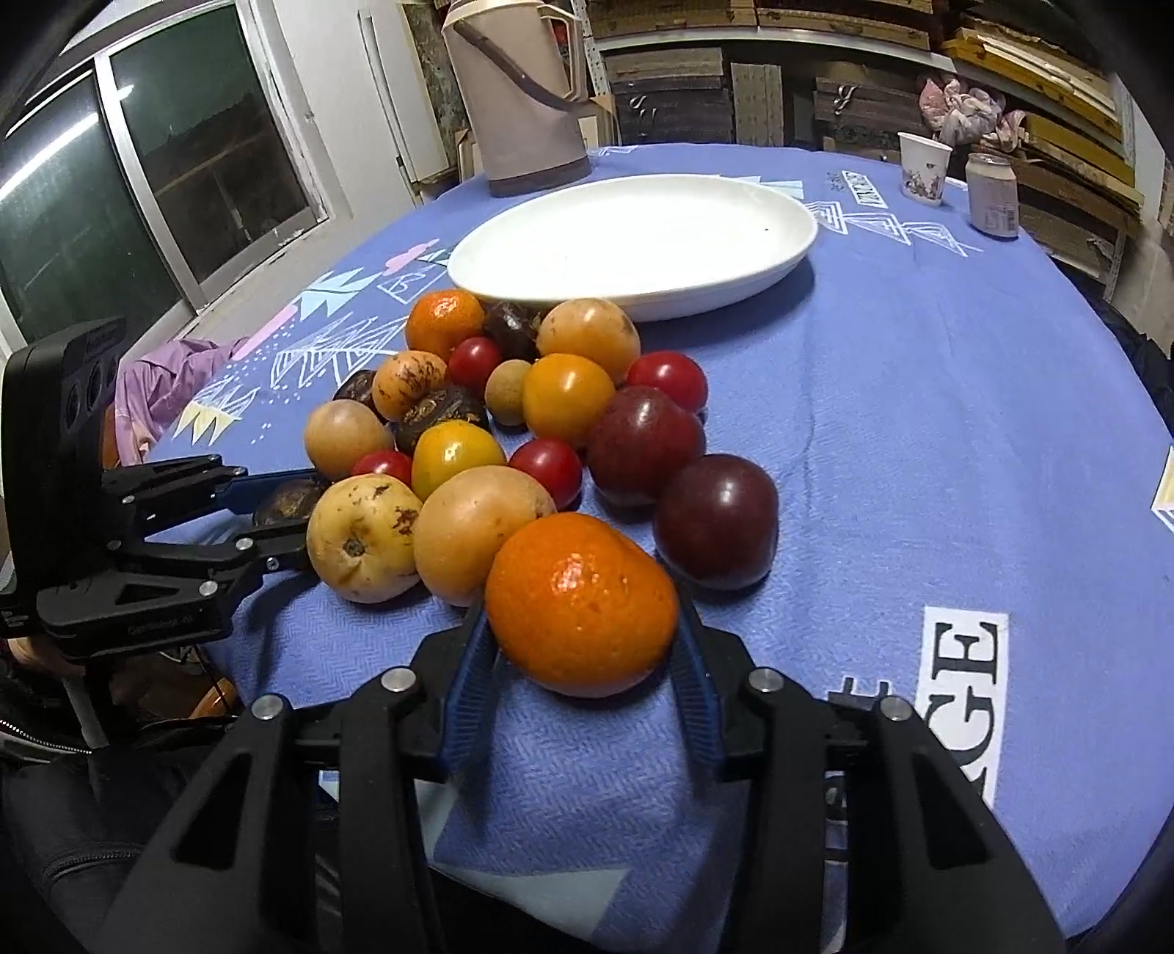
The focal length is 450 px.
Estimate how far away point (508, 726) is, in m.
0.12
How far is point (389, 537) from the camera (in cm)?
13.1
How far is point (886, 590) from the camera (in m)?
0.12
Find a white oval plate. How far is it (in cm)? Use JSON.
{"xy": [662, 246], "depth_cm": 29.4}
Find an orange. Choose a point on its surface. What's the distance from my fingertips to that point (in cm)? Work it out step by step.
Where the fingertips would meet: at (583, 607), depth ≈ 12.9 cm
Orange: at (580, 607), depth ≈ 9.6 cm
Forward = object depth - fingertip depth = 9.6 - 12.9 = -3.3 cm
Right of the fingertips ≈ -0.1 cm
Down from the fingertips ≈ -0.9 cm
Straight-line distance = √(forward² + right² + down²) = √((-3.3)² + (-0.1)² + (-0.9)²) = 3.4 cm
